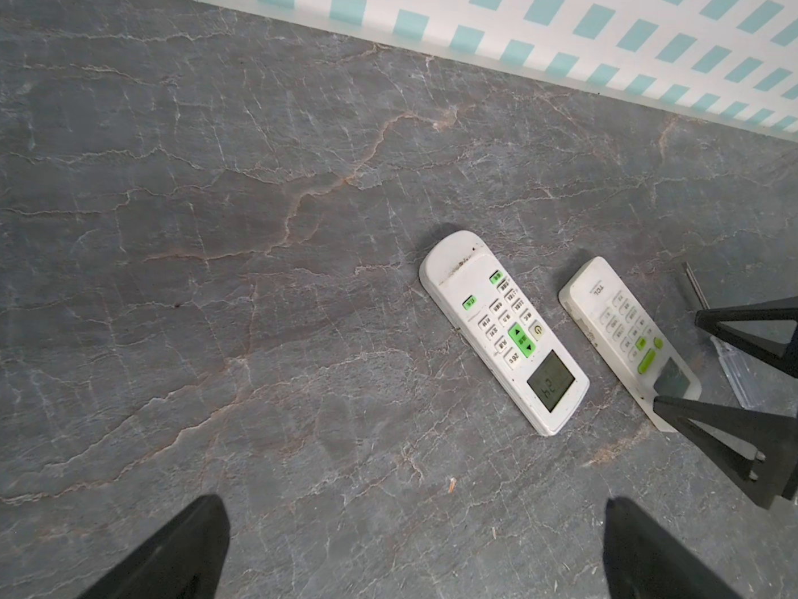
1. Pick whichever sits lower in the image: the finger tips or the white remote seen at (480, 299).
the finger tips
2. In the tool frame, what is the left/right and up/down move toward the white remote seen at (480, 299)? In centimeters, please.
5.3 cm to the right and 3.0 cm down
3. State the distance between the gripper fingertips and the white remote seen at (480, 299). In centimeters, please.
18.9 cm
